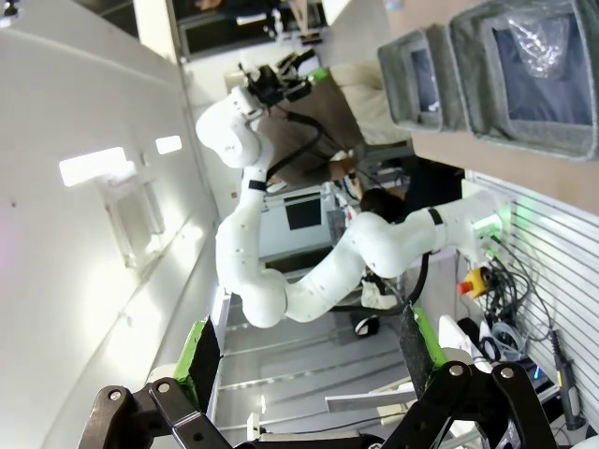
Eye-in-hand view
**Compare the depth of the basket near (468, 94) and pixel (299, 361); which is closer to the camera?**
The basket near (468, 94) is in front.

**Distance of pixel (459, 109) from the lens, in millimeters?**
Around 594 millimeters.

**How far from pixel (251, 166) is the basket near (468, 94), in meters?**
Approximately 0.520 meters.

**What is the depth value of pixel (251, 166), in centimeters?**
Around 81.8 centimeters.

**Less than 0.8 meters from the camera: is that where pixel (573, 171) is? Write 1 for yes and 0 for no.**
1

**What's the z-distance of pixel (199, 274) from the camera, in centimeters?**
Roughly 445.5 centimeters.

